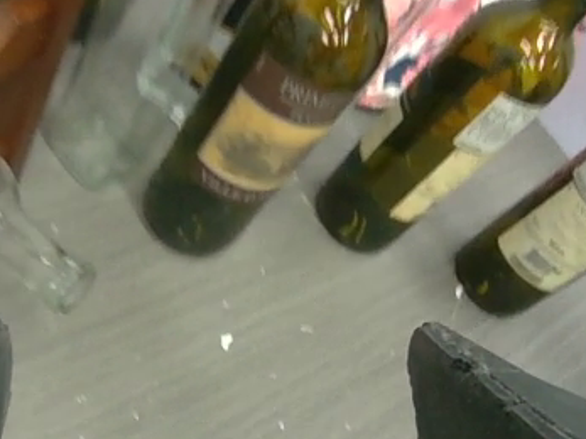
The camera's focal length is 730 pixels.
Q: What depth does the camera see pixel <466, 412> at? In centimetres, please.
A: 12
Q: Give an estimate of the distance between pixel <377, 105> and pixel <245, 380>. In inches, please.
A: 13
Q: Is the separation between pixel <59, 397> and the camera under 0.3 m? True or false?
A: false
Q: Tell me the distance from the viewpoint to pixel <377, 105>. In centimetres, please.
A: 68
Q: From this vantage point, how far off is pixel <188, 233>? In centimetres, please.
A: 47
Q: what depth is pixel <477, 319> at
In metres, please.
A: 0.60
